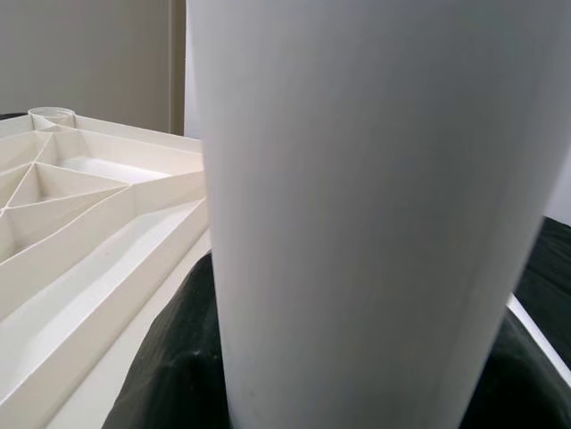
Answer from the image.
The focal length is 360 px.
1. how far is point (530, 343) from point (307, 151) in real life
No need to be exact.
0.06 m.
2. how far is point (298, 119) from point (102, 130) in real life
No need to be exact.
0.42 m.
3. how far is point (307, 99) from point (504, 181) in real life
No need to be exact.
0.03 m.
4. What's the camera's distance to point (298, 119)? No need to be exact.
0.05 m.
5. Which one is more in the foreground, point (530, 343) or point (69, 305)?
Point (530, 343).
